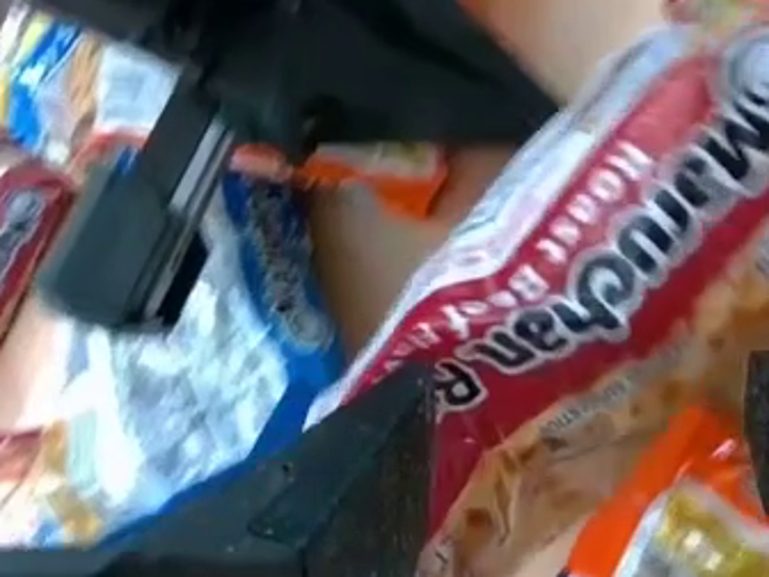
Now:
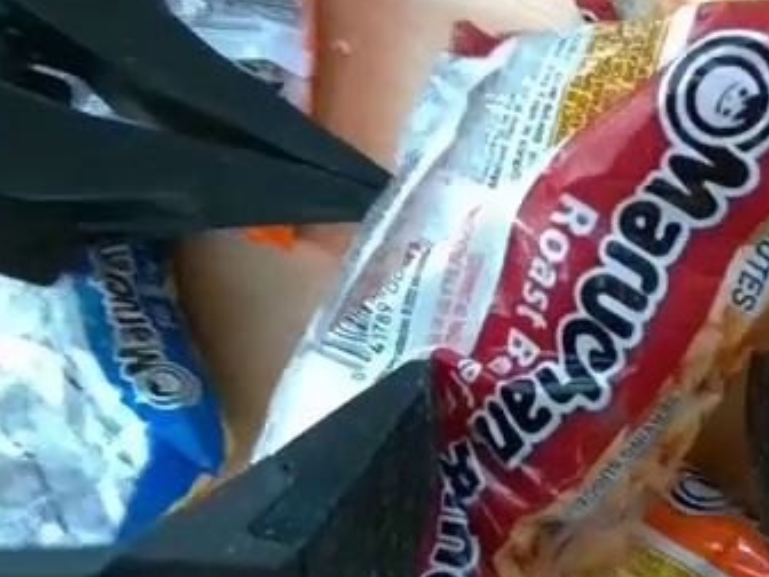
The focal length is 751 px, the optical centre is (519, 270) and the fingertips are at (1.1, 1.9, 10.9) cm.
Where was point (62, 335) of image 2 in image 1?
[222, 272]
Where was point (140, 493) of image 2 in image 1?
[275, 415]
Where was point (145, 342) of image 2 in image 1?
[291, 284]
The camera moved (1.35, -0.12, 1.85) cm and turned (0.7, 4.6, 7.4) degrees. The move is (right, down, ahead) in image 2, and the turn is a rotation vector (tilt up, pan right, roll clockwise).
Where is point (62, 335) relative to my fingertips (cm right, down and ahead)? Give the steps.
Same point in image 1: (222, 272)
Lens distortion: small
Corrected for the turn = (222, 272) rotated by (-0.7, -4.6, -7.4) degrees = (153, 325)
Shift in x = 153 - 62 = 91 px
Pixels from centre = 153 - 519 = -366 px
Depth = (focal length · move right - pixels from centre · move ahead) / shift = (751 · 1.35 - (-366) · 1.85) / 91 = (1013.85 - (-677.1)) / 91 = 1690.95 / 91 = 18.6 cm
Right of the camera = (x - centre x) · depth / focal length = (62 - 519) · 18.6 / 751 = -11.3 cm
Down from the camera = (y - centre y) · depth / focal length = (335 - 270) · 18.6 / 751 = 1.6 cm
Offset = (right, down, depth) - fingertips = (-11.3, 1.6, 18.6) - (1.1, 1.9, 10.9) = (-12.4, -0.3, 7.7) cm
Between the fingers? no
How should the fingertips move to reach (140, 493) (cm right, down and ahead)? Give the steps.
Same point in image 1: (275, 415)
Lens distortion: small
Corrected for the turn = (275, 415) rotated by (-0.7, -4.6, -7.4) degrees = (228, 464)
Shift in x = 228 - 140 = 88 px
Pixels from centre = 228 - 519 = -291 px
Depth = (focal length · move right - pixels from centre · move ahead) / shift = (751 · 1.35 - (-291) · 1.85) / 88 = (1013.85 - (-538.35)) / 88 = 1552.2 / 88 = 17.6 cm
Right of the camera = (x - centre x) · depth / focal length = (140 - 519) · 17.6 / 751 = -8.9 cm
Down from the camera = (y - centre y) · depth / focal length = (493 - 270) · 17.6 / 751 = 5.2 cm
Offset = (right, down, depth) - fingertips = (-8.9, 5.2, 17.6) - (1.1, 1.9, 10.9) = (-10.0, 3.3, 6.7) cm
Between the fingers? no
